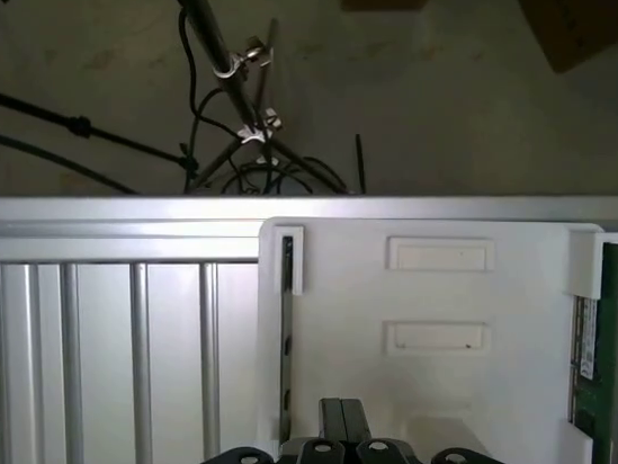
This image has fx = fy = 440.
Q: How far from the long thin dark-green ram stick located at 601,378 is the flat white plastic holder plate located at 433,299? Tell me briefly.
A: Somewhere around 95 millimetres.
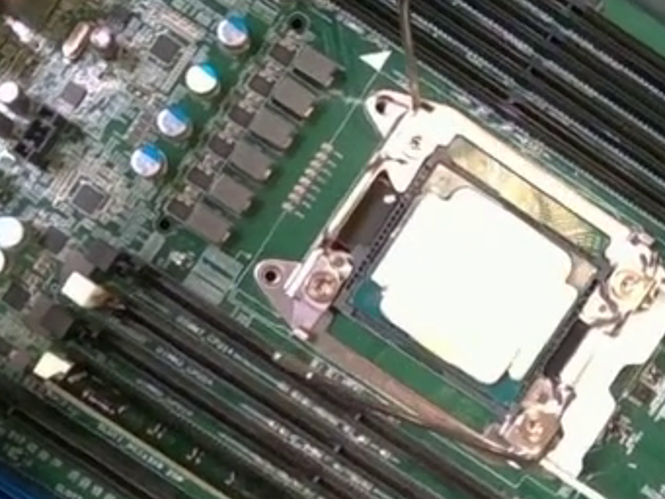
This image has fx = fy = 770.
Q: How far from the processor socket located at 470,285 is the point at 291,324? Tell me briefly.
A: Somewhere around 50 millimetres.
